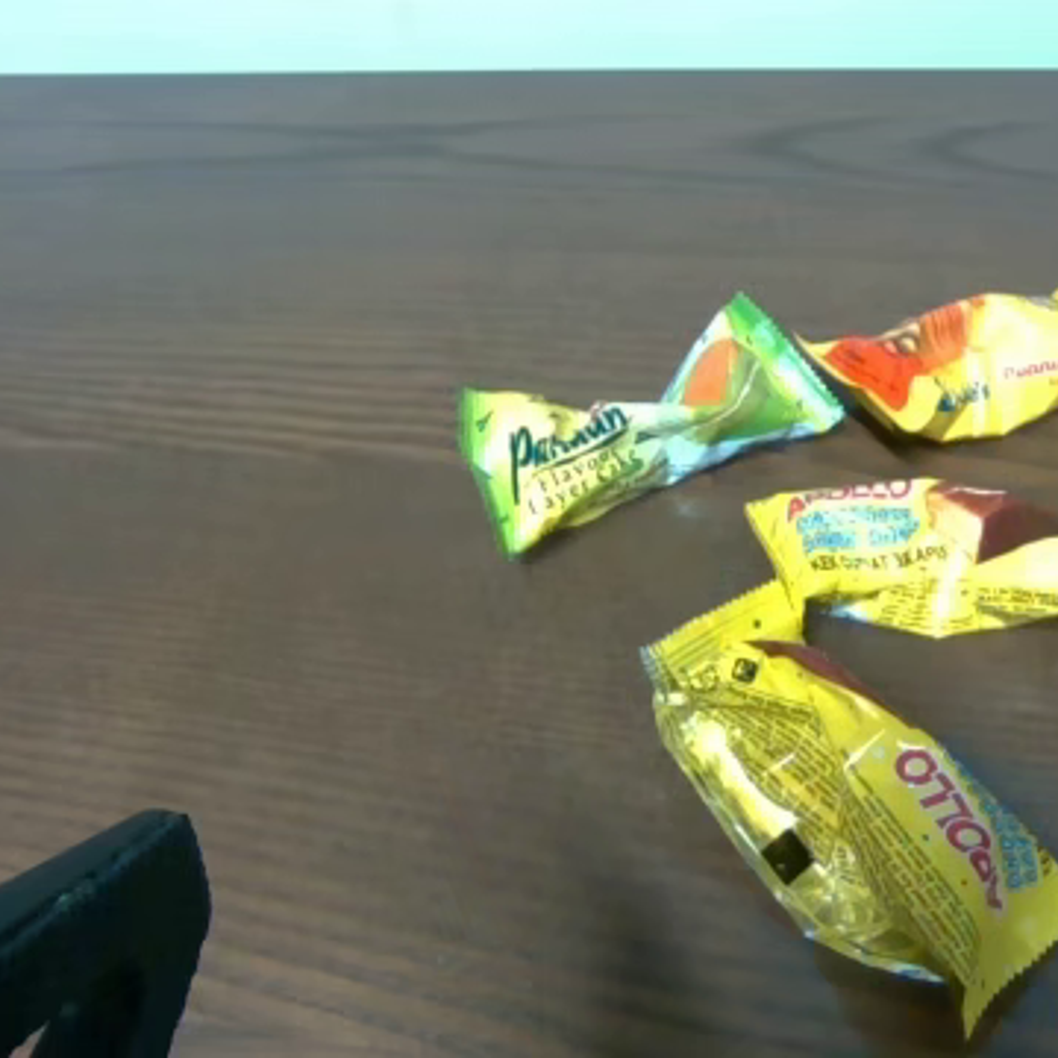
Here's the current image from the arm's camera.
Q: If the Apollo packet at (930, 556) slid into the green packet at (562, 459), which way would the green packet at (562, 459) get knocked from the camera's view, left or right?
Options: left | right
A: left
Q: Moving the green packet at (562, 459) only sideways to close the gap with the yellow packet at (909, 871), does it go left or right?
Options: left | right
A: right
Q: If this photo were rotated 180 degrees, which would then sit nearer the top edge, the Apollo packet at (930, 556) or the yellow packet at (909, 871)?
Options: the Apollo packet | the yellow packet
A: the yellow packet
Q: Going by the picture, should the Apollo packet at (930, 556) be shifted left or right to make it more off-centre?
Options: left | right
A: right
